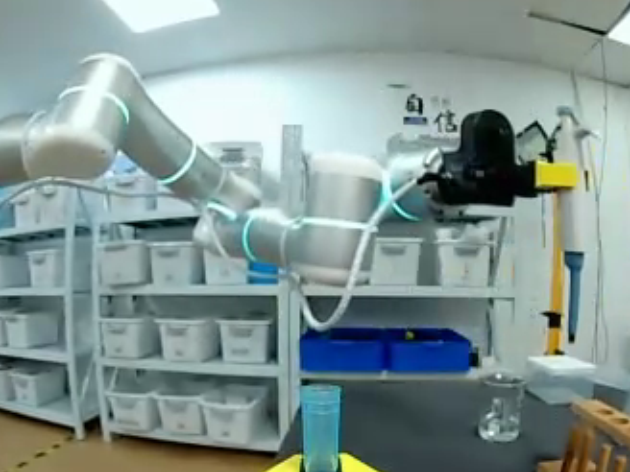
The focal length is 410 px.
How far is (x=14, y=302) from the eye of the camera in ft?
8.762

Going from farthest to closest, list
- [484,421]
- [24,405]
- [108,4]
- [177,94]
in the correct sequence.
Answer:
[177,94] → [24,405] → [108,4] → [484,421]

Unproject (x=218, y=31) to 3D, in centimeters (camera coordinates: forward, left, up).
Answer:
(248.2, 65.2, 142.8)

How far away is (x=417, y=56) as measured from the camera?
8.672 feet

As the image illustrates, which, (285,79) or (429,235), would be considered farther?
(285,79)

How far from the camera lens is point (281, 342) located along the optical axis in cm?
197.0

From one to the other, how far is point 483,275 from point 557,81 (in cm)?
180.9

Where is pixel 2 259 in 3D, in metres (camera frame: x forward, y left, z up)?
(2.313, 2.264, -0.051)

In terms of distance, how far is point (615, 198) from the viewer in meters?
2.348

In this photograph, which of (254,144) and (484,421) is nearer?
(484,421)

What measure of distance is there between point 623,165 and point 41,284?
4144 millimetres

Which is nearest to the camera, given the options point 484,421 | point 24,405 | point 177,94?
point 484,421

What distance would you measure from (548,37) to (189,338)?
294.1cm

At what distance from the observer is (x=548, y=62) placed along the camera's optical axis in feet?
8.085

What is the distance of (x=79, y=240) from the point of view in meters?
2.357

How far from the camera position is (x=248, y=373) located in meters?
1.978

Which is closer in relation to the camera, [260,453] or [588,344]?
[260,453]

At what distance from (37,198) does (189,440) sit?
6.188 feet

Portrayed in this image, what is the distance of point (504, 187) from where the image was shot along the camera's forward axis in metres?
0.402

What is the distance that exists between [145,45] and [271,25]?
0.925 meters

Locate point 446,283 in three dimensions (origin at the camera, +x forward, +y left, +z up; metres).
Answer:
(1.931, -0.652, -0.219)

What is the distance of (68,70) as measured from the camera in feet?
8.706

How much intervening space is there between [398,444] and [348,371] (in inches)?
57.36
